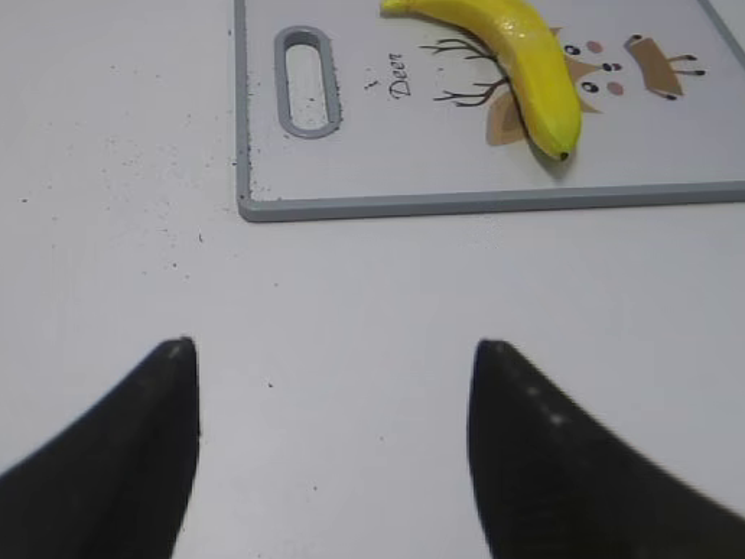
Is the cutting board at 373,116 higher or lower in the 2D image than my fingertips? The cutting board at 373,116 is higher in the 2D image.
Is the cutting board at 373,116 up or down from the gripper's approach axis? Shift down.
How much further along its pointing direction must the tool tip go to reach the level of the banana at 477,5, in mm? Roughly 404 mm ahead of the tips.
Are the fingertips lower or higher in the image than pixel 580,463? In the image, the fingertips appear higher than pixel 580,463.
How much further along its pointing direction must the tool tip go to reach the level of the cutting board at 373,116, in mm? Roughly 352 mm ahead of the tips.
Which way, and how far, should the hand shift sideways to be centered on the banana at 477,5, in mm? From here, 103 mm right.
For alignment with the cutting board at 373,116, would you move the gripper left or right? It's right for the cutting board at 373,116.
